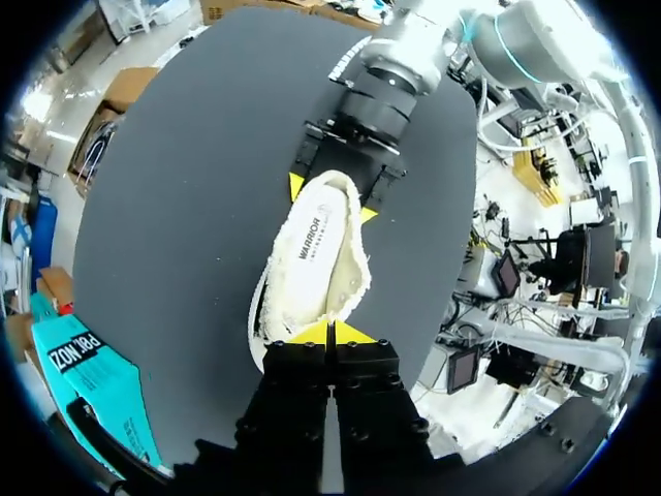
the spot at 400,331 depth value - 30cm
the spot at 341,194 camera range - 26cm
the spot at 341,194 → the spot at 488,269 length - 102cm
the spot at 435,179 depth (from camera) - 33cm
depth to the spot at 450,75 - 122cm
the spot at 435,179 distance from the spot at 198,161 - 37cm
the spot at 198,161 camera distance - 25cm
line length the spot at 450,75 to the spot at 400,331 - 198cm
